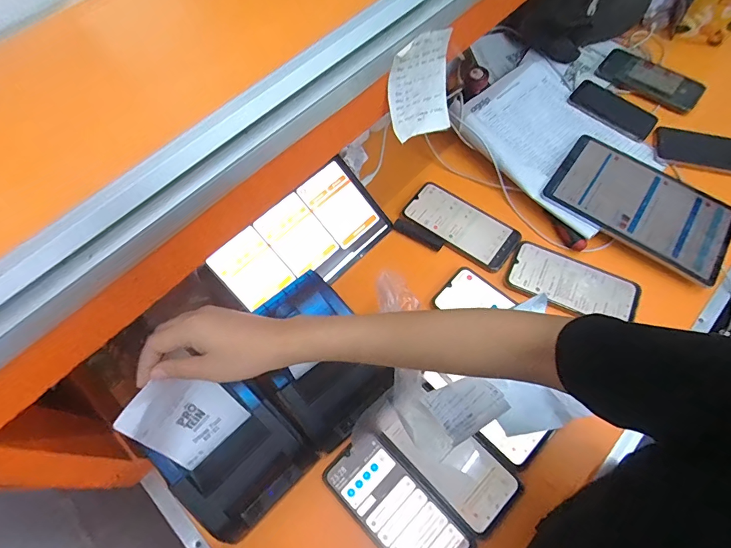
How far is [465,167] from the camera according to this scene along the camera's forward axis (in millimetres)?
667

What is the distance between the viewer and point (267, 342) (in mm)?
327

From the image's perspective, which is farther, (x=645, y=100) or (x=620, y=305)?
(x=645, y=100)

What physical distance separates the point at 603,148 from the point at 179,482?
75.5cm

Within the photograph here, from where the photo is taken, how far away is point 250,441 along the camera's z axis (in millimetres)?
447

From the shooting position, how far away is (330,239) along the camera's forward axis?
60.5cm

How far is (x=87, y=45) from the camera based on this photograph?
0.45 m

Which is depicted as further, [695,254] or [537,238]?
[695,254]

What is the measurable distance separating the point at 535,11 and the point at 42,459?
3.103 ft

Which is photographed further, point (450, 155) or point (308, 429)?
point (450, 155)

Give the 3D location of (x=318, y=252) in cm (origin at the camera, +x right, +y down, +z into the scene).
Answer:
(-6.7, -3.1, 60.3)

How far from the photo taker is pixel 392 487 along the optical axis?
0.47 metres

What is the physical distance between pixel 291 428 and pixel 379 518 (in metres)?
0.14

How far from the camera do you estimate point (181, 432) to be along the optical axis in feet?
1.35

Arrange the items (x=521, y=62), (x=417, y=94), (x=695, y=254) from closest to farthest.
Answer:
(x=417, y=94) < (x=695, y=254) < (x=521, y=62)

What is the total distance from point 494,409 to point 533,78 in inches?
23.05

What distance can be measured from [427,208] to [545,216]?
0.17 m

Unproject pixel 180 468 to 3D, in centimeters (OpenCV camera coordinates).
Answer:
(-18.6, 19.6, 42.4)

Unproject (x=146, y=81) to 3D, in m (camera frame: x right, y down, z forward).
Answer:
(-0.246, -0.217, 0.473)

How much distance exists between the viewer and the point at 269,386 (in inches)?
17.65

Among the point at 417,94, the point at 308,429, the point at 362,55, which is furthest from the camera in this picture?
the point at 308,429

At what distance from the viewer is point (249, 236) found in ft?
1.86

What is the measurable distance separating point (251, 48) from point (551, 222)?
0.47 metres
